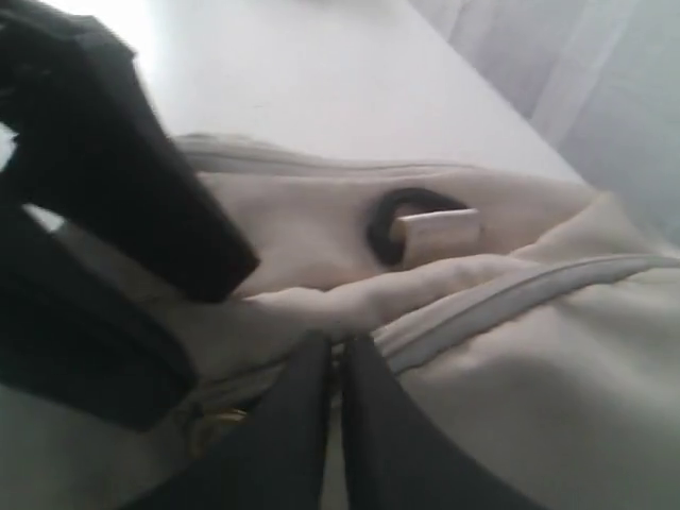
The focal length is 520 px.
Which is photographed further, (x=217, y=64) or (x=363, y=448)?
(x=217, y=64)

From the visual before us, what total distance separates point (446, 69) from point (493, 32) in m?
0.15

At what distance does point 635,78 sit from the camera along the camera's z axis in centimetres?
54.8

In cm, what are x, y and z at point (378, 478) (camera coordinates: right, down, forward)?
(0.5, 3.1, 6.6)

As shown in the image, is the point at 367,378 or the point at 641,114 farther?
the point at 641,114

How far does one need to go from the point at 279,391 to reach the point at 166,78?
495 mm

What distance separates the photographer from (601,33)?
57.3cm

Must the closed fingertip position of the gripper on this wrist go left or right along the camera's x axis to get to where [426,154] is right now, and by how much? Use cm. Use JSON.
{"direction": "right", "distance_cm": 8.4}

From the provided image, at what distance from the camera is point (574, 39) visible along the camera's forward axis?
60.5 centimetres

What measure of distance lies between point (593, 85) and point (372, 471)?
0.63 meters

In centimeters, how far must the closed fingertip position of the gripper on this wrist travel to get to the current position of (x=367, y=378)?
2.8

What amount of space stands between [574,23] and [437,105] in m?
0.20

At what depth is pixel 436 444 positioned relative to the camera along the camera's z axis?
76 mm

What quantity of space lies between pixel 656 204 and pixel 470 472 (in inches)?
22.97

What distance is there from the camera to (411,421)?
82 mm

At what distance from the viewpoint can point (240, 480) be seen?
0.06 m

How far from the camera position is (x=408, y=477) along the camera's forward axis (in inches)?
2.60

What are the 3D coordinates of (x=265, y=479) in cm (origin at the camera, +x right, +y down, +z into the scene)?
(-0.9, 3.0, 6.4)

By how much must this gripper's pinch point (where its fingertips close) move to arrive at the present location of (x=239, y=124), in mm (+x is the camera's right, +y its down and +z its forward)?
(-92, -131, 369)

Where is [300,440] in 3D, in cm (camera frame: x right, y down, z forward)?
(-0.6, 3.0, 7.5)

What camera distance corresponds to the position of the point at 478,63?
2.458ft

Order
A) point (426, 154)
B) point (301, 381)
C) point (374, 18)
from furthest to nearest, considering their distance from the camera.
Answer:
point (374, 18)
point (426, 154)
point (301, 381)

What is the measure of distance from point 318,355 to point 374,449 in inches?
1.23

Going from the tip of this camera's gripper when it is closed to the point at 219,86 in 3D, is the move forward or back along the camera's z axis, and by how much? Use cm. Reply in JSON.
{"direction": "forward", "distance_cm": 40.5}

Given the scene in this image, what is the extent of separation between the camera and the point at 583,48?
59.7 centimetres

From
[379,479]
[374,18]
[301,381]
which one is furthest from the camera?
[374,18]
